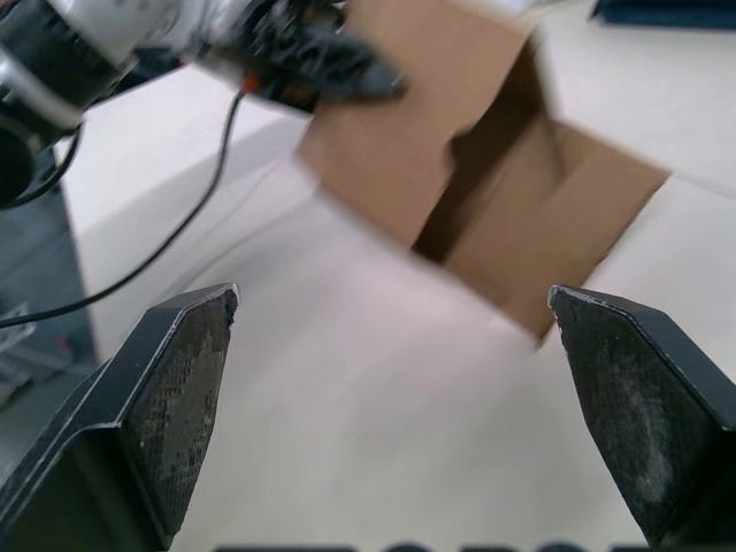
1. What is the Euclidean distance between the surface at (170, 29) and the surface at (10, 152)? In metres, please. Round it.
0.11 meters
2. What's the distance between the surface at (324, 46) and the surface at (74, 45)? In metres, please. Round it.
0.13 meters
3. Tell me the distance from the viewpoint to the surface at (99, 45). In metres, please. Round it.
0.23 meters
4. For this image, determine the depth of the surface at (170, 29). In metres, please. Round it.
0.24 meters
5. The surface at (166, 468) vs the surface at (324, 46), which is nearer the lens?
the surface at (166, 468)
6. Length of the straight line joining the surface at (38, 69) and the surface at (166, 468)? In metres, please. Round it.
0.25 meters
